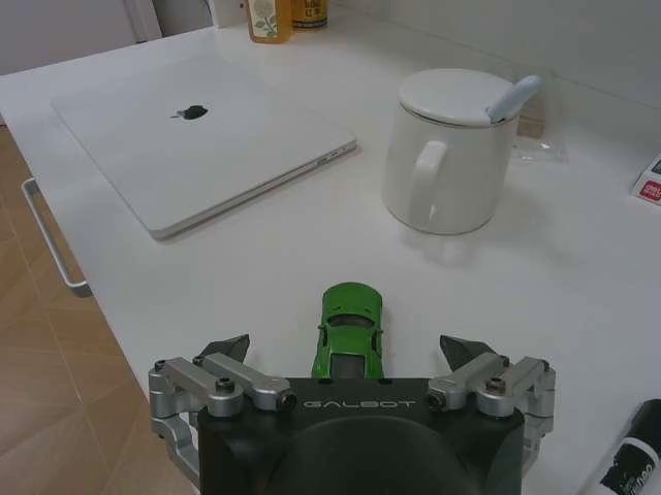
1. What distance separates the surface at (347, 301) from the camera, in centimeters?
24.6
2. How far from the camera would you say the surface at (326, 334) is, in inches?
9.1
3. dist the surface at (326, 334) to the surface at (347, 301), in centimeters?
2.6
